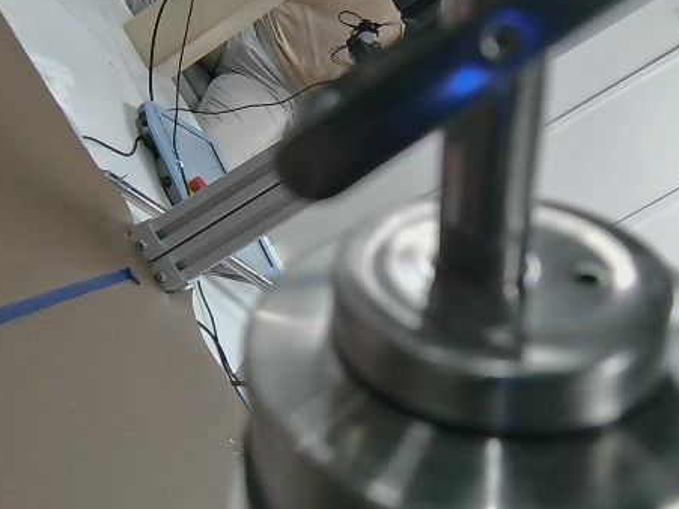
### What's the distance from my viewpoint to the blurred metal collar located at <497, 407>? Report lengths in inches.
Depth: 4.2 inches.

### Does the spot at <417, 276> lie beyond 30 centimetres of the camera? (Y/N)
N.

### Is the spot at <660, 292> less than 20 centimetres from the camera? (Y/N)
Y.

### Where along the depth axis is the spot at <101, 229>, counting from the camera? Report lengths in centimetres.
About 60.0 centimetres from the camera.

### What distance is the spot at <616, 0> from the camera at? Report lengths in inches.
The camera is 3.8 inches from the spot at <616, 0>.

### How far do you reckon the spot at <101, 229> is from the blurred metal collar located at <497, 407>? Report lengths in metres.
My estimate is 0.545 metres.

